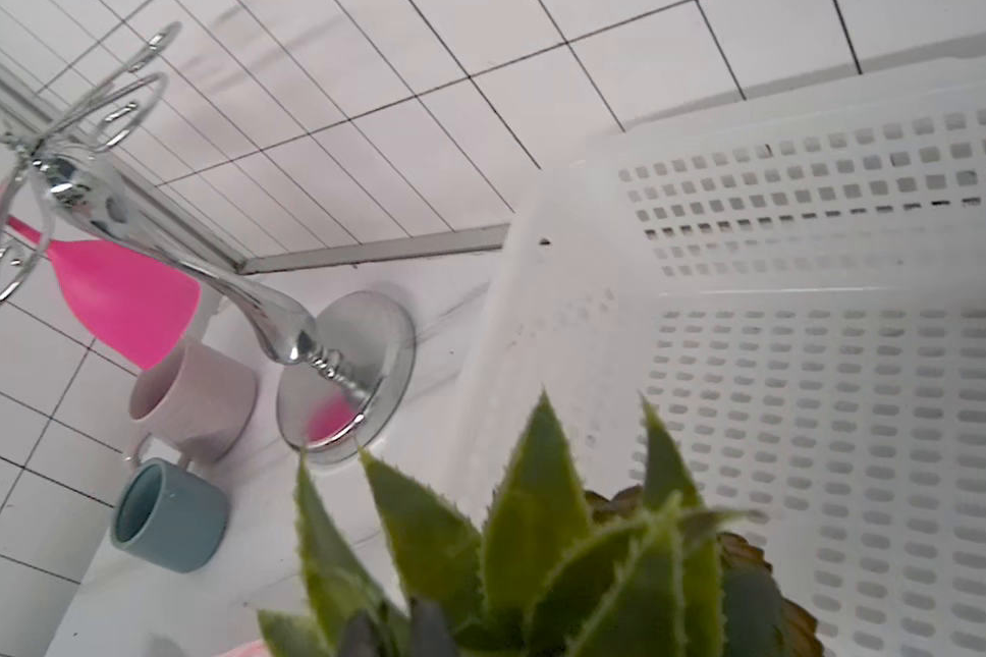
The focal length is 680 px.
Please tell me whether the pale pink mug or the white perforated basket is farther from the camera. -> the pale pink mug
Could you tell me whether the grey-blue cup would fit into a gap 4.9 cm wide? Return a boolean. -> false
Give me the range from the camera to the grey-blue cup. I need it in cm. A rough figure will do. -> 57 cm
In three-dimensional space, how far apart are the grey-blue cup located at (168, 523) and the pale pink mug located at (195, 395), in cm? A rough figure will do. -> 11 cm
